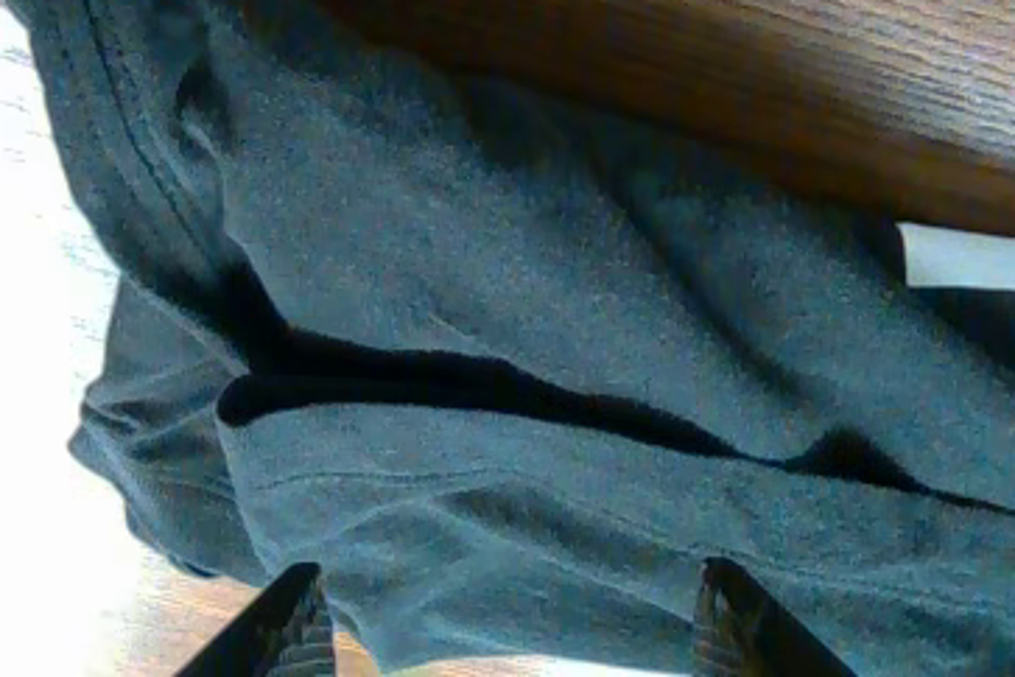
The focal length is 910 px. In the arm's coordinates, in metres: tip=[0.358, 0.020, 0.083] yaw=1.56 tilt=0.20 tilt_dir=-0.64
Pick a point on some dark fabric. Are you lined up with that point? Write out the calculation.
Dark fabric: at (521, 370)
Spot straight below the gripper: (562, 269)
Error right in the picture ≈ -0.008 m
Error up in the picture ≈ -0.026 m
Picture right, in the arm's axes = (cos(yaw), sin(yaw)) = (cos(1.56), sin(1.56)) = (0.011, 1.000)
Picture up, in the arm's axes = (-sin(yaw), cos(yaw)) = (-1.000, 0.011)
Move = error right * picture right + error up * picture up = -0.008 * (0.011, 1.000) + (-0.026) * (-1.000, 0.011) = (0.026, -0.008) m
Goal = tip + move = (0.358, 0.020) + (0.026, -0.008) = (0.384, 0.012) m
Length of the move = sqrt(0.026^2 + (-0.008)^2) = 0.027 m
Lined up (within 0.02 m)? 0.027 >= 0.02, so no
